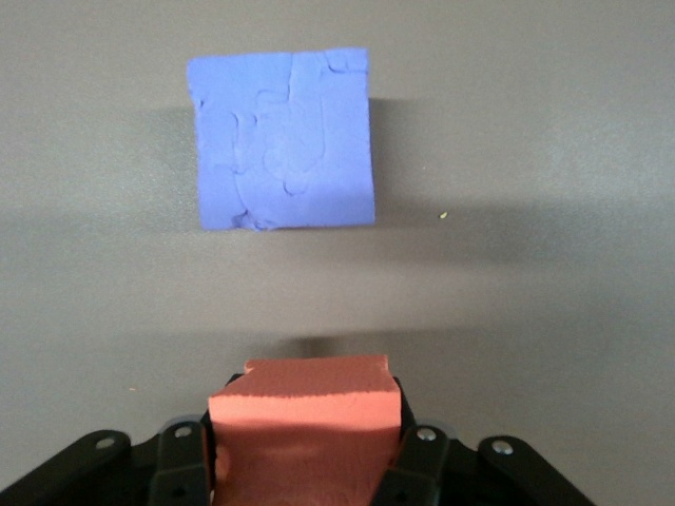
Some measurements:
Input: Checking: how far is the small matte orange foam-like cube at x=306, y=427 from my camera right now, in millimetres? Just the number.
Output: 120
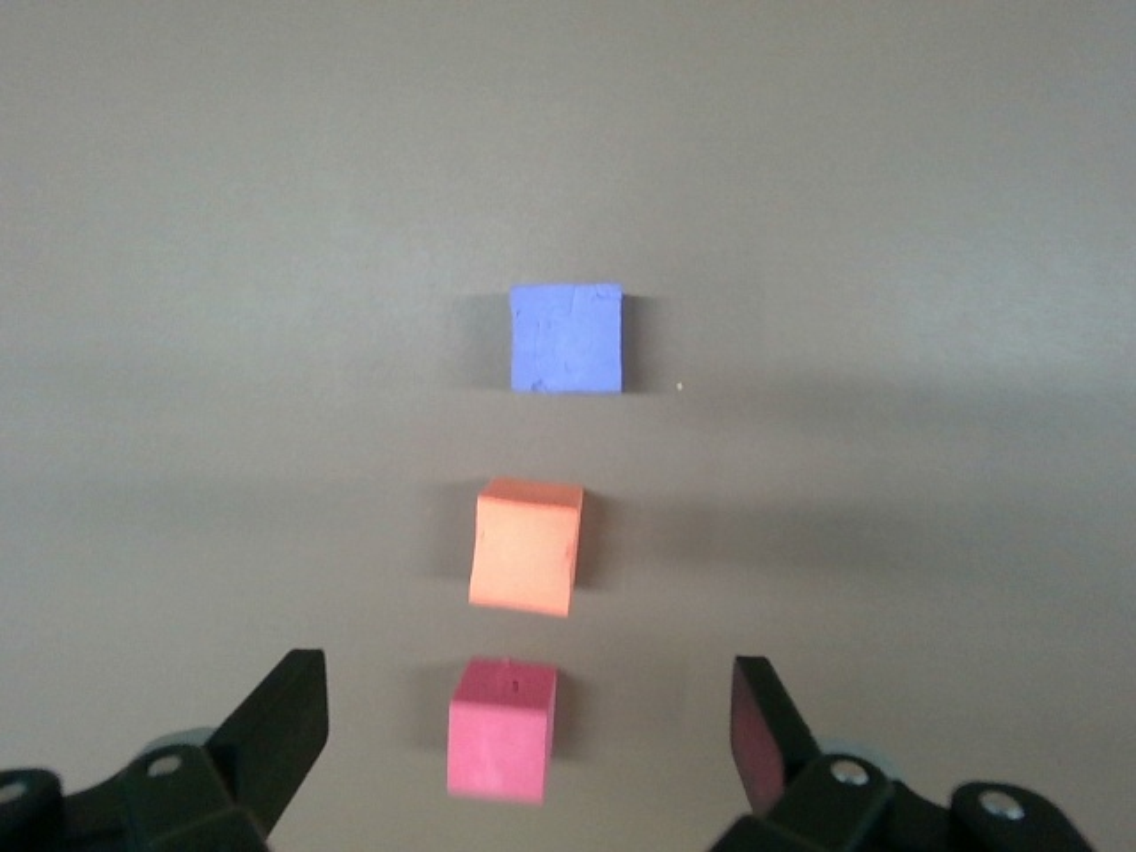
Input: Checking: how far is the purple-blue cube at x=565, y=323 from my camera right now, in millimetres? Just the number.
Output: 377
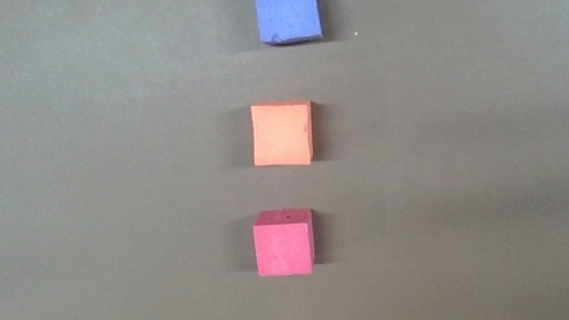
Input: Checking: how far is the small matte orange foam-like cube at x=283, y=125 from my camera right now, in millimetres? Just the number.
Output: 562
